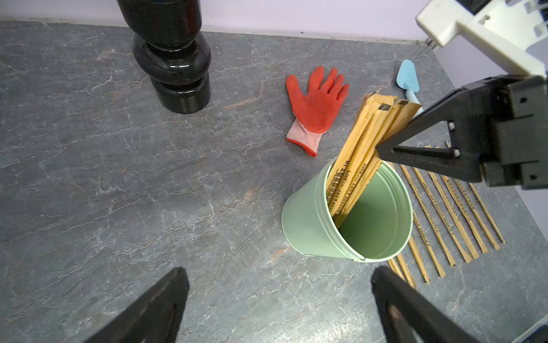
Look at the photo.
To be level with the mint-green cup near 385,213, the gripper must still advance 12.5 centimetres.
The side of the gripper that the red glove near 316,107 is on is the right.
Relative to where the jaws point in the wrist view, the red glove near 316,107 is 1.1 centimetres up.
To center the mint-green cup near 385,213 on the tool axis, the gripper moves 13.4 centimetres to the right and 6.4 centimetres down.
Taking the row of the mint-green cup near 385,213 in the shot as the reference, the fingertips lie below it.
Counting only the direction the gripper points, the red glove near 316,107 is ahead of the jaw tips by 36.1 centimetres.
